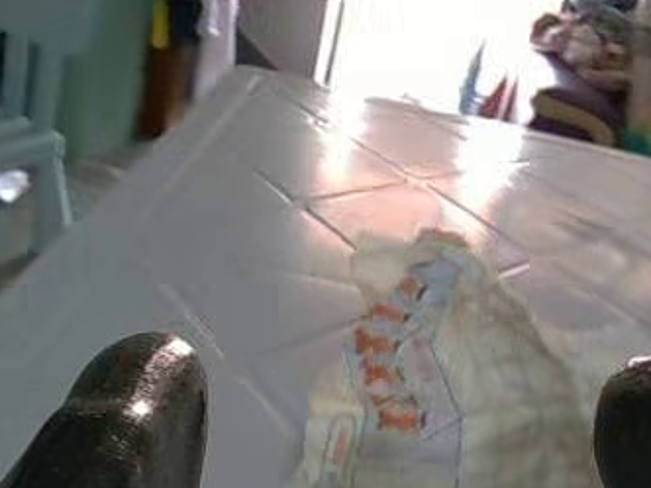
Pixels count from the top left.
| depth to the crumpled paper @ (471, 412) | 0.24 m |
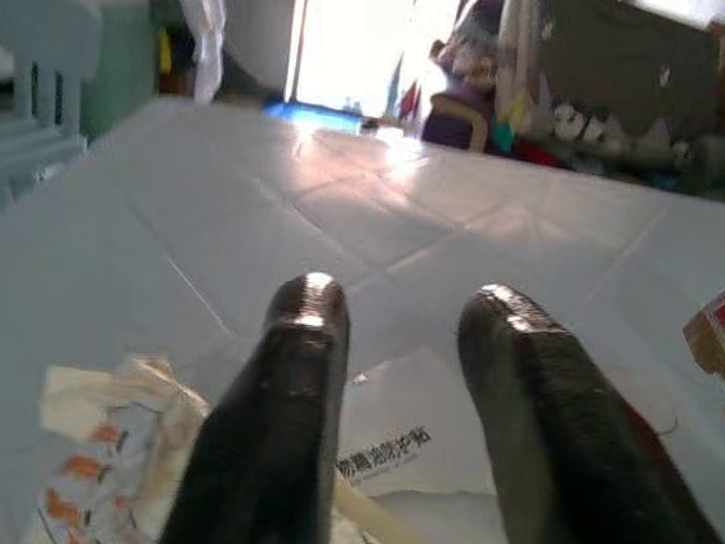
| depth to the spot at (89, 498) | 0.16 m |
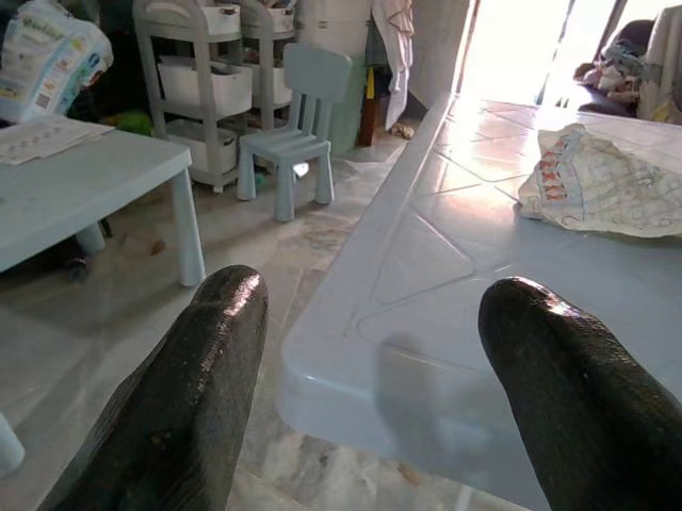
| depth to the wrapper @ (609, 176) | 0.35 m |
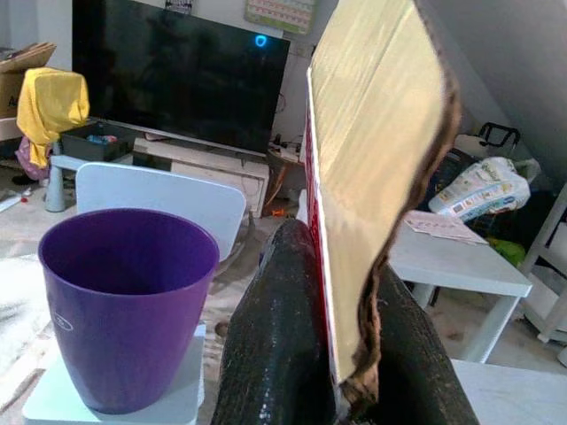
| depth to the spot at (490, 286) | 1.05 m |
